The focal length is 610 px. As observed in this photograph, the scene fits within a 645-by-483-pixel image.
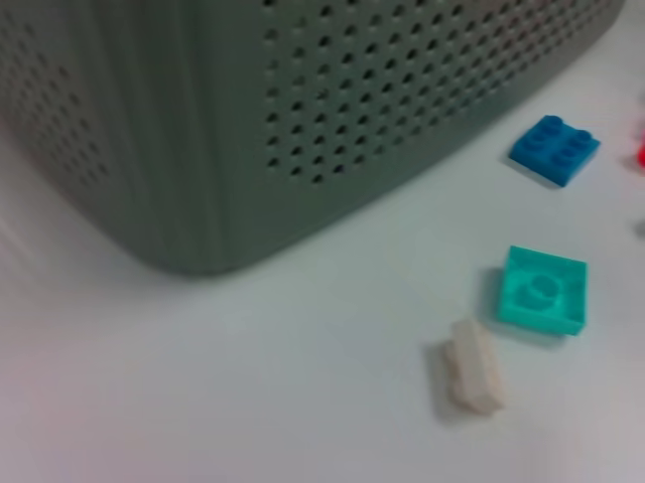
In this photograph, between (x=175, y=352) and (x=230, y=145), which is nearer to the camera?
(x=230, y=145)

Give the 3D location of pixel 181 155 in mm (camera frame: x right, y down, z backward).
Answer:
(-42, -28, -193)

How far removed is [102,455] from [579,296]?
190 mm

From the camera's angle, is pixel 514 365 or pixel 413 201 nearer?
pixel 514 365

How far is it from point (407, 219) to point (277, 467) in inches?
5.05

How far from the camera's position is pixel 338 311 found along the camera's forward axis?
25.3 centimetres

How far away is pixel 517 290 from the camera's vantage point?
0.253 metres

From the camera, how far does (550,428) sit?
0.734 ft

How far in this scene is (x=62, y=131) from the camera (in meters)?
0.222

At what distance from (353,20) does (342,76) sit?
0.020m

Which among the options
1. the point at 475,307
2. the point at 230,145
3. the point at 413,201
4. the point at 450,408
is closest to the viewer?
the point at 230,145

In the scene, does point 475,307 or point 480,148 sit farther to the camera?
point 480,148

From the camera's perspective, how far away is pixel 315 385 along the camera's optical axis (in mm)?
232

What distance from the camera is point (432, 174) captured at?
1.002 feet

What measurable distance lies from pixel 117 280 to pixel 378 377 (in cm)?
11.7

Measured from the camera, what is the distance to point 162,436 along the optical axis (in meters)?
0.219

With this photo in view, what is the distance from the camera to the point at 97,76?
0.173 meters

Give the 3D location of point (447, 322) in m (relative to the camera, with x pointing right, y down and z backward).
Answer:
(0.054, 0.031, -0.251)

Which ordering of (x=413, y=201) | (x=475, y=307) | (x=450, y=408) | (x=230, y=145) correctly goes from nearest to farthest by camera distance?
(x=230, y=145) < (x=450, y=408) < (x=475, y=307) < (x=413, y=201)

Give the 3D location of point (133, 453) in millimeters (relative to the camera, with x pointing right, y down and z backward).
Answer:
(-63, 72, -215)

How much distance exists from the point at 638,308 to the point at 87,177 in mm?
229

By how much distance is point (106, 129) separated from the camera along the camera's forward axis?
0.192 metres
